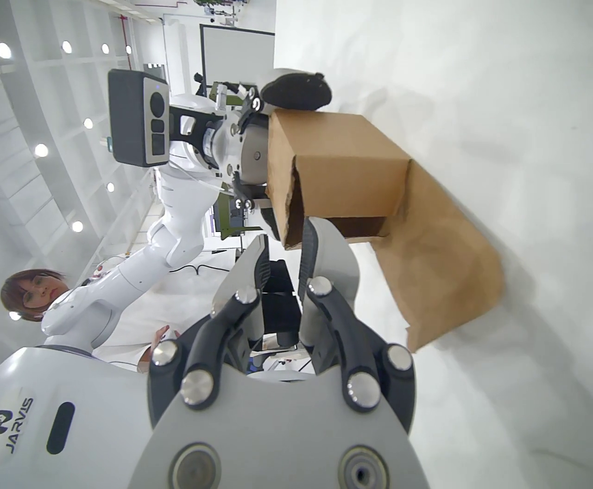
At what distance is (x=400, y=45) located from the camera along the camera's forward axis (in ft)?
0.457

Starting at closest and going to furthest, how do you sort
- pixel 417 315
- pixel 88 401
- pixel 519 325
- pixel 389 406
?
pixel 389 406, pixel 519 325, pixel 417 315, pixel 88 401

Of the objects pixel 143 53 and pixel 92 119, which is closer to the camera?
pixel 92 119

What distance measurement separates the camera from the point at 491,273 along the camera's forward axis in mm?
93

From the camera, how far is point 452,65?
0.107m

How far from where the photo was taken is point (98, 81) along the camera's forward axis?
4.137 m

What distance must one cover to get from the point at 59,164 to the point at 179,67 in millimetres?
3153

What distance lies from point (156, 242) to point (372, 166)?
1.743 feet

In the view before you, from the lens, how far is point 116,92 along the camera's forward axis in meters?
0.137

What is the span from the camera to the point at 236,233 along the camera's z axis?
118.6 centimetres

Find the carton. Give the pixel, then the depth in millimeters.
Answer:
[342,157], 127 millimeters

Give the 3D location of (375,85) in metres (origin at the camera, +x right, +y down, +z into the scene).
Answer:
(0.064, -0.111, 0.170)

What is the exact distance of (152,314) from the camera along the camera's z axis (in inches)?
30.50

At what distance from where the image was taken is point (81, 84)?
3773 millimetres

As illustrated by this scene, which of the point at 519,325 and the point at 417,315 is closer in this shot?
the point at 519,325

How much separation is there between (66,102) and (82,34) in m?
1.281

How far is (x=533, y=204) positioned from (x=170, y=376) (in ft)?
0.459

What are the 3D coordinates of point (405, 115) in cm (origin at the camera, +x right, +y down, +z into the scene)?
(7.4, -7.4, 14.3)
